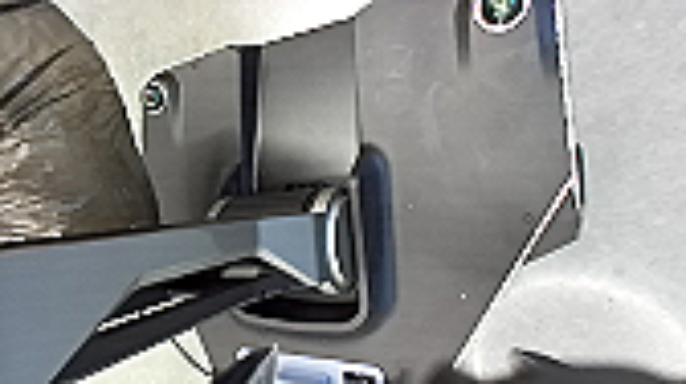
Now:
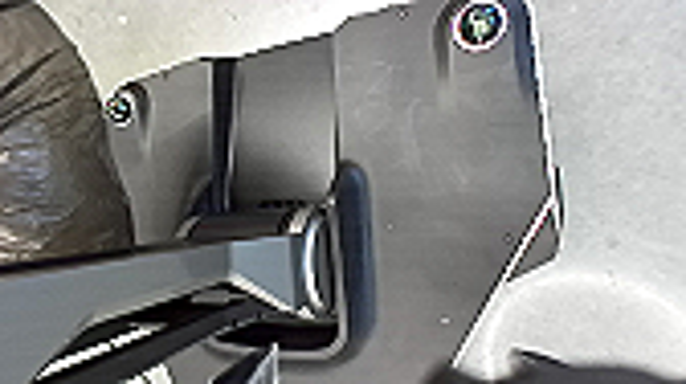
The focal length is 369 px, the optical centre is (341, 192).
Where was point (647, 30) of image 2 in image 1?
out of view
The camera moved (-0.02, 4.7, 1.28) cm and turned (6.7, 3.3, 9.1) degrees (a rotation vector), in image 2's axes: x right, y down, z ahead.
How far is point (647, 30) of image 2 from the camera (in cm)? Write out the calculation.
In image 1: out of view, so can't triangulate
Depth by eye ≈ 57.6 cm
